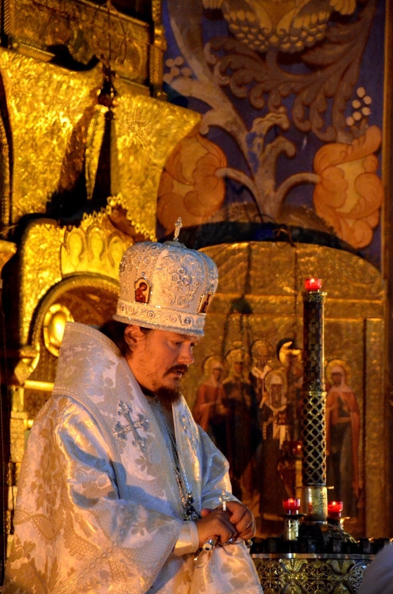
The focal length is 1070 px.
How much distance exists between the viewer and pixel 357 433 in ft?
24.0

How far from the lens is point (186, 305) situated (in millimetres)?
3621

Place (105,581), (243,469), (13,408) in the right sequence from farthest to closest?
(243,469), (13,408), (105,581)

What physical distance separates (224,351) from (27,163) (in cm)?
186

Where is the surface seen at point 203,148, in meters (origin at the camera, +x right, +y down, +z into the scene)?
(0.05, -1.03, 7.46)

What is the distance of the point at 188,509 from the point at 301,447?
2.56m

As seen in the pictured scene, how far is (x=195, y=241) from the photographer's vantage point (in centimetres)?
732

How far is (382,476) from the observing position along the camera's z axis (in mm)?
7331

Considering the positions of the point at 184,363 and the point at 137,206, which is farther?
the point at 137,206

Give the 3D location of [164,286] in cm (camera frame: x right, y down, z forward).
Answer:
(-11, -4, 361)

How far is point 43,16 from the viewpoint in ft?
20.9

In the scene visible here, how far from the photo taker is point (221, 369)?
7.13 meters

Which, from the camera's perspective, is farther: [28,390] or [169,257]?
[28,390]

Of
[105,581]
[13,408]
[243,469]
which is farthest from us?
[243,469]

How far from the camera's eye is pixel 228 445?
7069 millimetres

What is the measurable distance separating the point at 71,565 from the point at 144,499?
35cm

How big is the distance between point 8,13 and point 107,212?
1.28 meters

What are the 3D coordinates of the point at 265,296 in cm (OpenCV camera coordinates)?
(47, 0, 726)

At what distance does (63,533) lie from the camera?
324cm

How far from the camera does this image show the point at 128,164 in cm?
685

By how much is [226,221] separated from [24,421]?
7.36ft

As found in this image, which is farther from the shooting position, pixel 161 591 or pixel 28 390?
pixel 28 390

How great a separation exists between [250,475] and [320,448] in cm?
126
